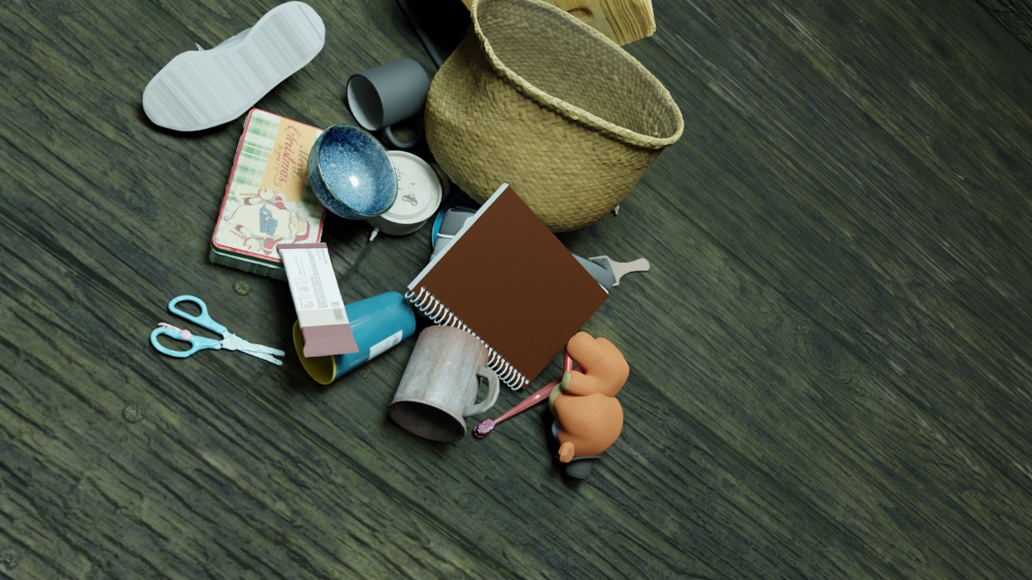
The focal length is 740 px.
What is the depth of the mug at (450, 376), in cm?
83.6
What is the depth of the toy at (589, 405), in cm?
90.8
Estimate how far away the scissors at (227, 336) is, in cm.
79.8
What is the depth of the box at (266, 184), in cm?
87.4
